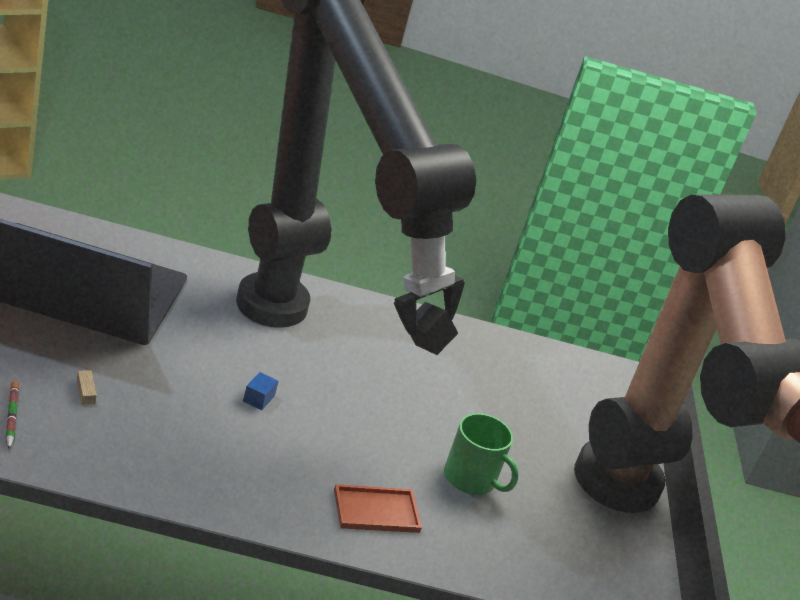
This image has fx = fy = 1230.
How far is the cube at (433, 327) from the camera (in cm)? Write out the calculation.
Actual span ≈ 6.4 cm
Edge pixels: (424, 349), (442, 309)
Apparent span = √((442 − 424)² + (349 − 309)²) = 44 px
Depth = focal length × actual span / apparent span = 1230 × 6.4 / 44 = 178.9 cm
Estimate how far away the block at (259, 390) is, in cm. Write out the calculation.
Actual span ≈ 4.9 cm
Edge pixels: (253, 405), (267, 376)
Apparent span = √((267 − 253)² + (405 − 376)²) = 32 px
Depth = focal length × actual span / apparent span = 1230 × 4.9 / 32 = 188.3 cm
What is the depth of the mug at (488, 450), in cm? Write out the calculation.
Actual span ≈ 11.5 cm
Edge pixels: (474, 493), (499, 420)
Apparent span = √((499 − 474)² + (493 − 420)²) = 77 px
Depth = focal length × actual span / apparent span = 1230 × 11.5 / 77 = 183.7 cm
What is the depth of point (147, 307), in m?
1.845
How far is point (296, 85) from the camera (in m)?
1.869
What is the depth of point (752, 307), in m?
1.592
